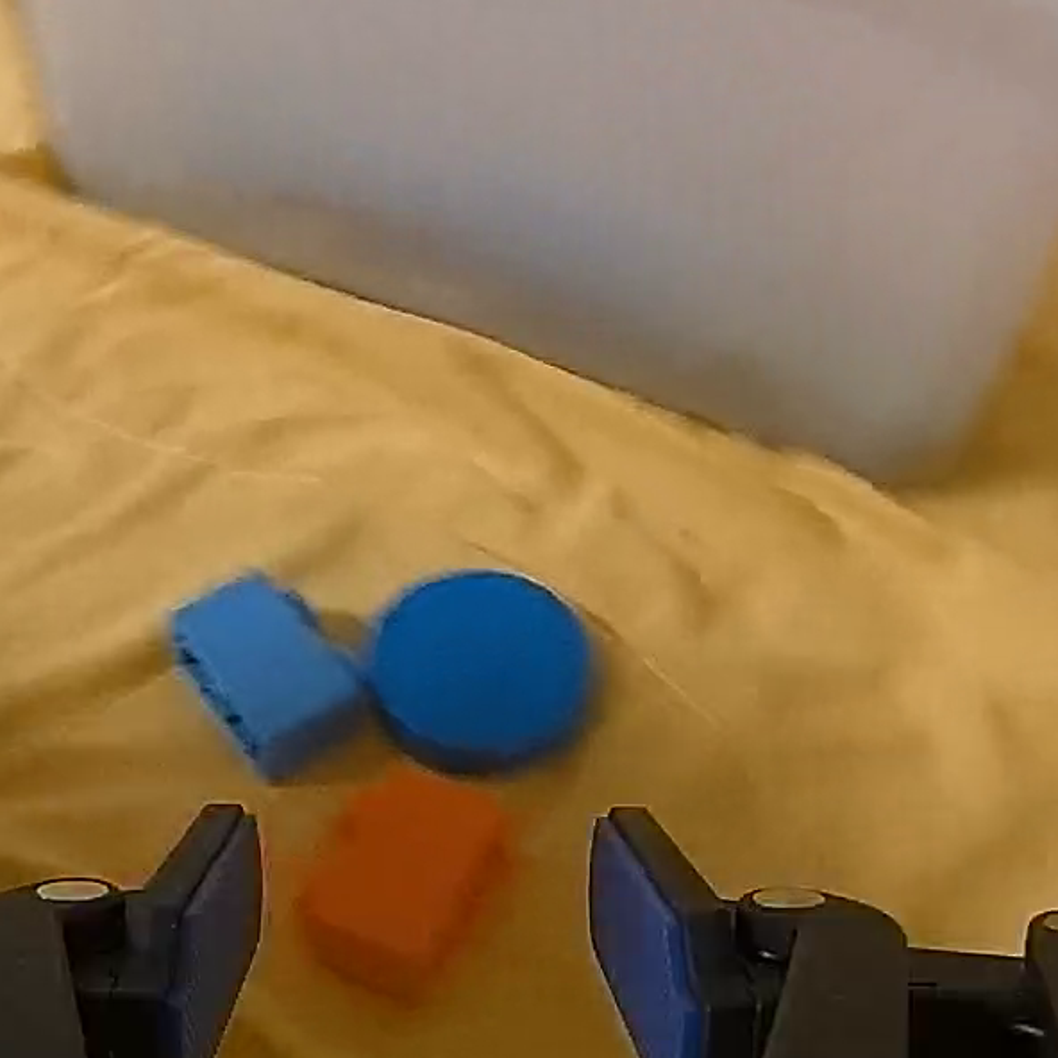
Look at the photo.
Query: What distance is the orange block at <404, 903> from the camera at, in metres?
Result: Approx. 0.183 m.
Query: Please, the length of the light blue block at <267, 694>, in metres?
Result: Approx. 0.034 m.
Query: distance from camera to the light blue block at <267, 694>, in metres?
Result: Approx. 0.209 m.
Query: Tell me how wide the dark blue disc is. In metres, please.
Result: Approx. 0.039 m.
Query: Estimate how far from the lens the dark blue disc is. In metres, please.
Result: Approx. 0.219 m.
